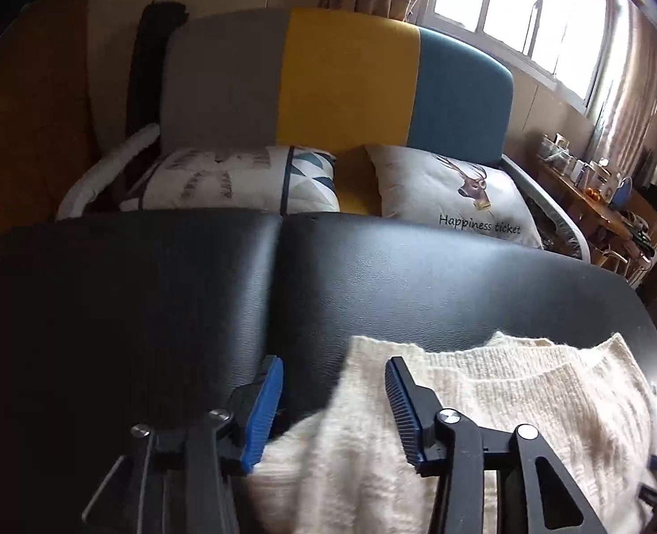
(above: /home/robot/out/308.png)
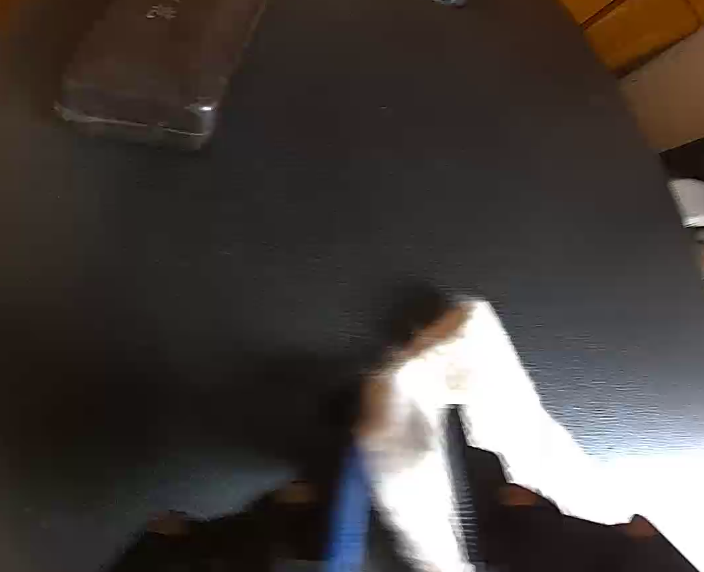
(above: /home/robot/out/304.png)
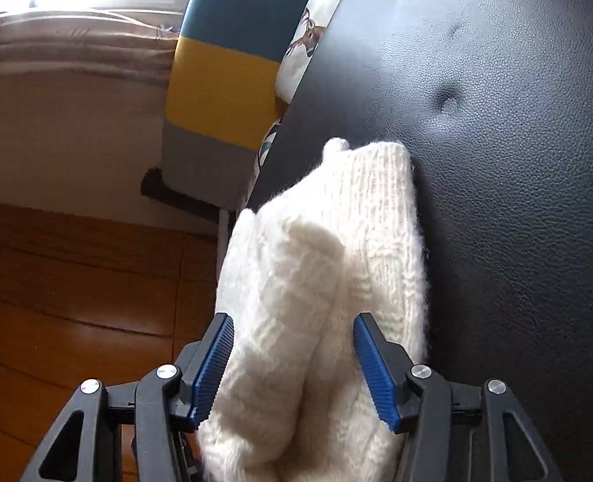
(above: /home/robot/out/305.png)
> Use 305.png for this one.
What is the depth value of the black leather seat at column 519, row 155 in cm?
Approx. 8.6 cm.
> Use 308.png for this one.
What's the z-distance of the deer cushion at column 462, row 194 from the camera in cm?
Approx. 62.1 cm.
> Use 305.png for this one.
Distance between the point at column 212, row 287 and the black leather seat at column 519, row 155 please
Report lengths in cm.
Approx. 167.5 cm.
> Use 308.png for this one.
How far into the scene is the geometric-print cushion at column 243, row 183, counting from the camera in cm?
Approx. 52.8 cm.
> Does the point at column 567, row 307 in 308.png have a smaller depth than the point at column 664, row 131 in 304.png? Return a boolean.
True
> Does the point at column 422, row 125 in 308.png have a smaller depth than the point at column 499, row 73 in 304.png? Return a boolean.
False
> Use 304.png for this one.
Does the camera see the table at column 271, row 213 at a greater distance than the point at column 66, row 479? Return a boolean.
True
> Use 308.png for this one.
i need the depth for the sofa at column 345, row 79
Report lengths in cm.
Approx. 63.3 cm.
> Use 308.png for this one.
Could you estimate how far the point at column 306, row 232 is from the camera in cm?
Approx. 29.6 cm.
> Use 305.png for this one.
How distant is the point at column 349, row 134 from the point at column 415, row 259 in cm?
Approx. 15.6 cm.
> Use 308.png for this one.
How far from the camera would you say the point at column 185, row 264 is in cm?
Approx. 24.5 cm.
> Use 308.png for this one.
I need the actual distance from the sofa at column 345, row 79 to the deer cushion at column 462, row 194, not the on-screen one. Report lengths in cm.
Approx. 44.2 cm.
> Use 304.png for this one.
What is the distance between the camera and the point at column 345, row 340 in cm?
Approx. 14.6 cm.
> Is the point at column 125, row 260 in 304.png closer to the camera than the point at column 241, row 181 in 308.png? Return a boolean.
True
